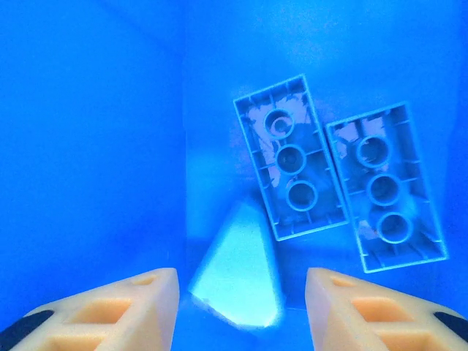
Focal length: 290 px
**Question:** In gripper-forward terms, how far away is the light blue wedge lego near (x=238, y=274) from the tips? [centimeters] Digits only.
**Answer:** 2.1

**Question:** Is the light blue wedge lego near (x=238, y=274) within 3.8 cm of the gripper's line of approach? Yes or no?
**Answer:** Yes.

